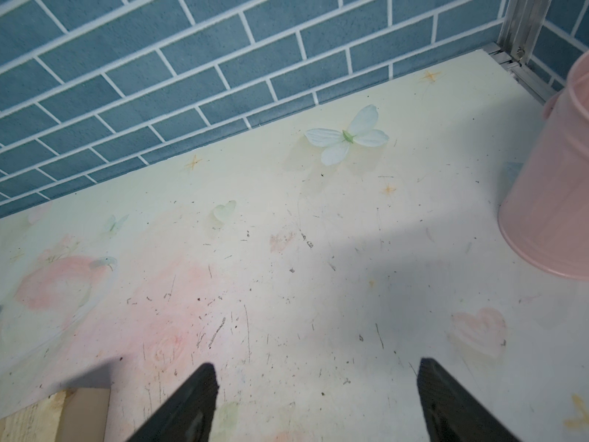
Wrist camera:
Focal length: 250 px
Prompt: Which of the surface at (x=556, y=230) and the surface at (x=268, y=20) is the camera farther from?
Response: My answer is the surface at (x=268, y=20).

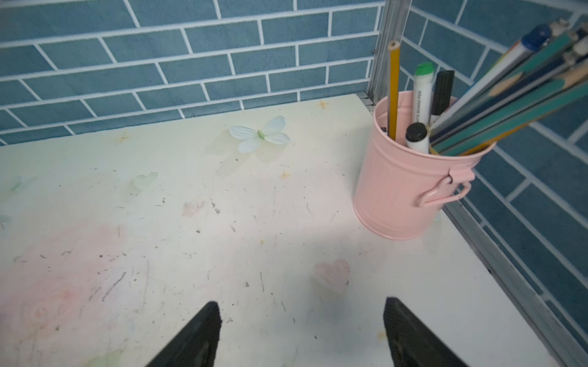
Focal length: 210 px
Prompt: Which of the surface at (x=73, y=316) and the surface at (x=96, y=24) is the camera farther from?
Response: My answer is the surface at (x=96, y=24).

